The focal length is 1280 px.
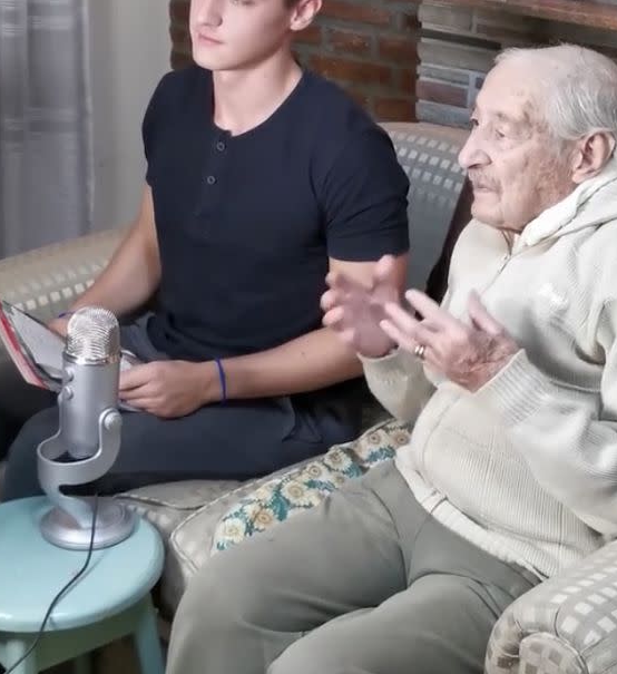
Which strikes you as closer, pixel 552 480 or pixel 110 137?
pixel 552 480

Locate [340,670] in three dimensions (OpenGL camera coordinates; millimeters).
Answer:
(33, -346, -1334)

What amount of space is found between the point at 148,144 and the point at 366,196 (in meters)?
0.46

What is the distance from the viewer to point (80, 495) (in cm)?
162

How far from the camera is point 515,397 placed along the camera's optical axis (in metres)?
1.34

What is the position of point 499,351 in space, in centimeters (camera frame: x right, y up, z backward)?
(20, -2, -135)

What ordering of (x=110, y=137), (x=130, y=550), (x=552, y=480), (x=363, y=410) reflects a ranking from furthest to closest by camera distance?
(x=110, y=137) > (x=363, y=410) > (x=130, y=550) > (x=552, y=480)

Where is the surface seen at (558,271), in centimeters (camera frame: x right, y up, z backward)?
(29, 8, -146)

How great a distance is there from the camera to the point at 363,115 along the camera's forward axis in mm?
1851

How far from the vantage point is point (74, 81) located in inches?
119

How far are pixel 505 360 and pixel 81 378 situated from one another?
1.74 feet

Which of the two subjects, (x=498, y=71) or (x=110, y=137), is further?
(x=110, y=137)

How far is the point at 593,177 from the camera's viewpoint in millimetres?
1483

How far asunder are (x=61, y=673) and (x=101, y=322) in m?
0.60

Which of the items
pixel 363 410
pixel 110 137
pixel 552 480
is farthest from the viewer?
pixel 110 137

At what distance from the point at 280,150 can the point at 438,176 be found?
1.18 feet

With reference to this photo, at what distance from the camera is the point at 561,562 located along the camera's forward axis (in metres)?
1.46

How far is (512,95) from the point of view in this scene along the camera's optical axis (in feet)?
4.89

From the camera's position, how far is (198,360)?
6.34 feet

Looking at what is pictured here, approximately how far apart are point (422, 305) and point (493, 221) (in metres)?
0.23

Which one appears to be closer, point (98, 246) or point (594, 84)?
point (594, 84)

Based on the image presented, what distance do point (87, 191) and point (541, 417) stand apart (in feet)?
6.58

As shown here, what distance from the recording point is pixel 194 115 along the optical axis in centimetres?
196
